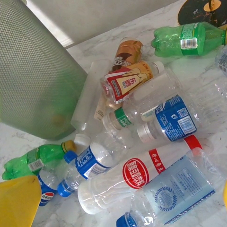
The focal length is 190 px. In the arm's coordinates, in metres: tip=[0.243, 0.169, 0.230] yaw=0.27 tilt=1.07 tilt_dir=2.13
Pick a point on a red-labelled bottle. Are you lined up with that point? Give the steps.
Red-labelled bottle: at (136, 175)
Spot straight below the gripper: (206, 216)
Gap right in the image ≈ -0.080 m
Gap up in the image ≈ 0.053 m
Image right, in the arm's axes = (cos(yaw), sin(yaw)) = (cos(0.27), sin(0.27)) = (0.964, 0.267)
Image up, in the arm's axes = (-sin(yaw), cos(yaw)) = (-0.267, 0.964)
Move = gap right * image right + gap up * image up = -0.080 * (0.964, 0.267) + 0.053 * (-0.267, 0.964) = (-0.091, 0.030) m
New position = tip + move = (0.243, 0.169) + (-0.091, 0.030) = (0.152, 0.199) m
Length of the move = sqrt((-0.091)^2 + 0.030^2) = 0.096 m
Lined up (within 0.02 m)? 0.096 >= 0.02, so no
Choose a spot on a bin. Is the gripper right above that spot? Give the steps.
Bin: at (32, 71)
Spot straight below the gripper: (206, 216)
Gap right in the image ≈ -0.217 m
Gap up in the image ≈ 0.219 m
Image right, in the arm's axes = (cos(yaw), sin(yaw)) = (cos(0.27), sin(0.27)) = (0.964, 0.267)
Image up, in the arm's axes = (-sin(yaw), cos(yaw)) = (-0.267, 0.964)
Move = gap right * image right + gap up * image up = -0.217 * (0.964, 0.267) + 0.219 * (-0.267, 0.964) = (-0.268, 0.153) m
New position = tip + move = (0.243, 0.169) + (-0.268, 0.153) = (-0.025, 0.322) m
Length of the move = sqrt((-0.268)^2 + 0.153^2) = 0.309 m
Lined up (within 0.02 m)? 0.309 >= 0.02, so no
